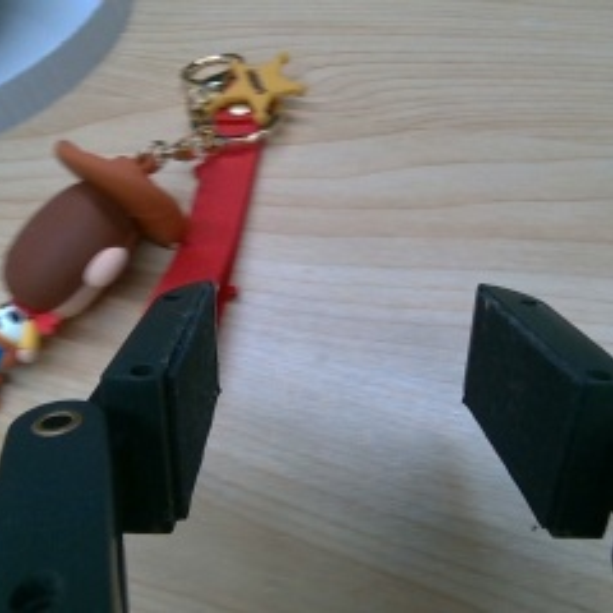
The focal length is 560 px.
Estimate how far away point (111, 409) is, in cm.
7.0
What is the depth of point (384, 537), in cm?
11.3
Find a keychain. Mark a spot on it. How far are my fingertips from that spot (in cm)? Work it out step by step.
Where the fingertips would meet: at (341, 338), depth: about 11.2 cm
Keychain: at (70, 249), depth: about 13.1 cm
Forward = object depth - fingertip depth = 13.1 - 11.2 = 1.9 cm
Right of the fingertips: about -6.3 cm
Down from the fingertips: about -2.0 cm
Distance = sqrt(forward^2 + right^2 + down^2) = sqrt(1.9^2 + (-6.3)^2 + (-2.0)^2) = 6.9 cm
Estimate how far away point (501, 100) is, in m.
0.179
